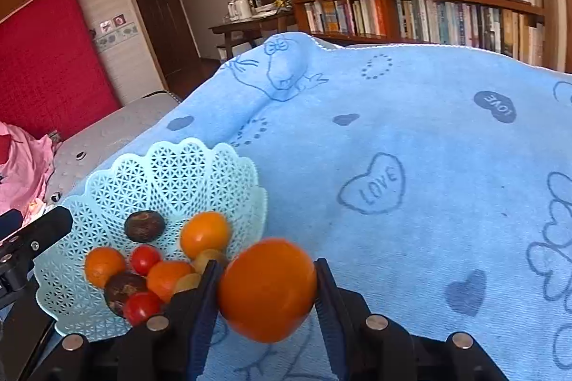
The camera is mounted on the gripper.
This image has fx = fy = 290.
Query: Stretching a string straight from the camera to each, which of the orange fruit at pixel (x=268, y=287) or the small red tomato at pixel (x=146, y=255) needs less string?
Result: The orange fruit
Query: A list sorted from nearest to farthest from the camera puts the orange fruit at pixel (x=268, y=287) before the small red tomato at pixel (x=146, y=255). Is that order correct or wrong?
Result: Correct
Query: Reading the objects left to right like words in a sentence, does the small red tomato at pixel (x=146, y=255) come before or after the orange fruit at pixel (x=268, y=287)?
Result: Before
